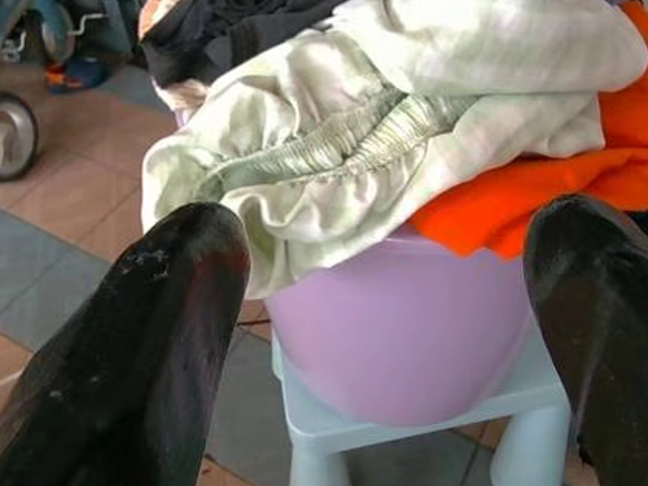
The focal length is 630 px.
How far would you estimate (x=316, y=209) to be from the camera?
0.294m

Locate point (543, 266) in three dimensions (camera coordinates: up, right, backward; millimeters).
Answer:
(-4, 33, -95)

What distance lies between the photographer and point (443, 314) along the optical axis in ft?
1.480

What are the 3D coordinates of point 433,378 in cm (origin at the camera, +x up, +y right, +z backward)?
(-11.1, 9.1, -53.1)

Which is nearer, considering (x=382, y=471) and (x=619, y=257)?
(x=619, y=257)

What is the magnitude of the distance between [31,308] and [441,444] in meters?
0.692

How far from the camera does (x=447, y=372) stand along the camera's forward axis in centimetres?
52.9

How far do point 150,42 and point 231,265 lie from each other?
1.097 ft

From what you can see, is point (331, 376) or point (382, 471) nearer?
point (331, 376)

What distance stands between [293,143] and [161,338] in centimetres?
23.4

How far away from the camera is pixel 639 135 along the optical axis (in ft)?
1.130

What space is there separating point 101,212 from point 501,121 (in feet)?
3.421

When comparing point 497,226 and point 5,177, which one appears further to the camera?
point 5,177

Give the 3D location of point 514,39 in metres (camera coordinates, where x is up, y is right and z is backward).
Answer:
(0.089, 0.083, -0.269)

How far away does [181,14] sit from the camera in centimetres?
39.4

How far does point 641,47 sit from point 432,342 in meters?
0.255

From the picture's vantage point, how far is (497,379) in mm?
594

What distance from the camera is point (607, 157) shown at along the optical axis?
0.324 m

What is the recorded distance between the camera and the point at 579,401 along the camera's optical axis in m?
0.088

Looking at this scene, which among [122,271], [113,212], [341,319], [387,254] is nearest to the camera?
[122,271]

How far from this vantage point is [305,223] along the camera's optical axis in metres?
0.294

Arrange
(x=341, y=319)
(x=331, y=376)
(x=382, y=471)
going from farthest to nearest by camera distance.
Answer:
(x=382, y=471) → (x=331, y=376) → (x=341, y=319)

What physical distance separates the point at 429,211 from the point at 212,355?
9.31 inches
